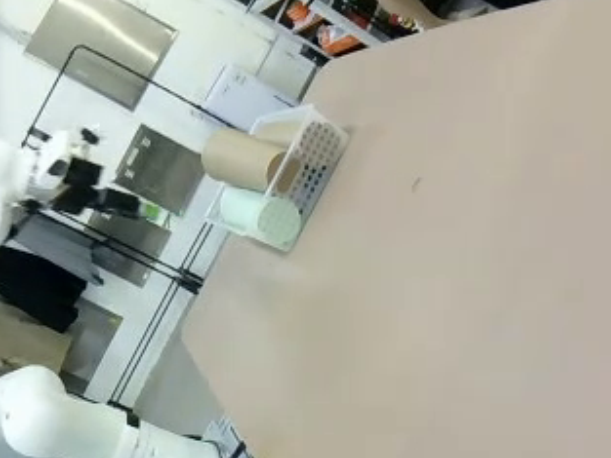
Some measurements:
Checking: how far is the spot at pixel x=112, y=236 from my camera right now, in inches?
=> 170.0 in.
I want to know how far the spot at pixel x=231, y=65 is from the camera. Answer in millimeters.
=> 4449 mm.
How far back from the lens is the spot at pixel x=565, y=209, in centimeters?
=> 53.8 cm.
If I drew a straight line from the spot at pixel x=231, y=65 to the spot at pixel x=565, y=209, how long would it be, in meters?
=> 4.099 m.
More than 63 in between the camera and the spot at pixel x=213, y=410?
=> Yes.
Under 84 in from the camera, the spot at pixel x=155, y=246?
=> No.
